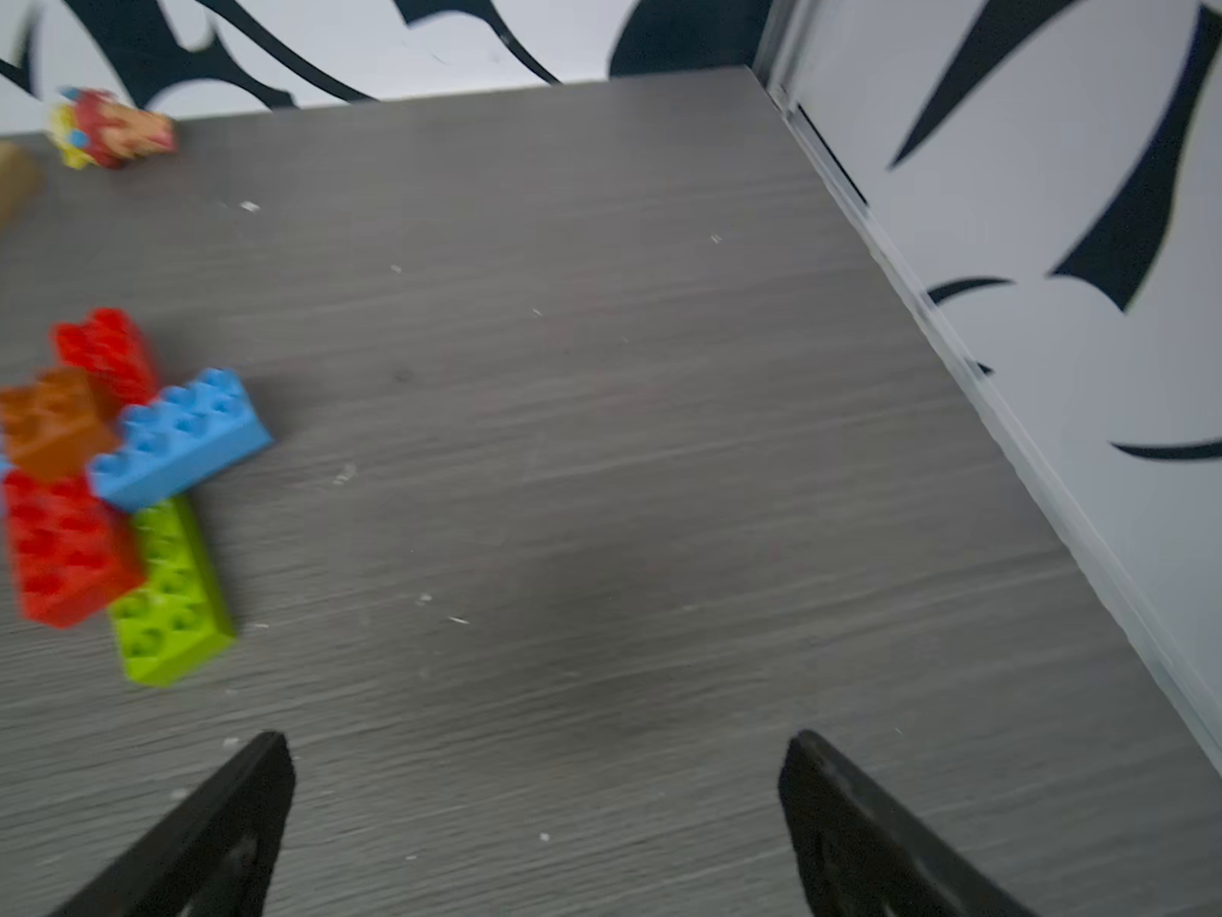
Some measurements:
> Can you estimate how wide the blue brick located at (188, 434) actually is? No need to be exact.
Approximately 4 centimeters.
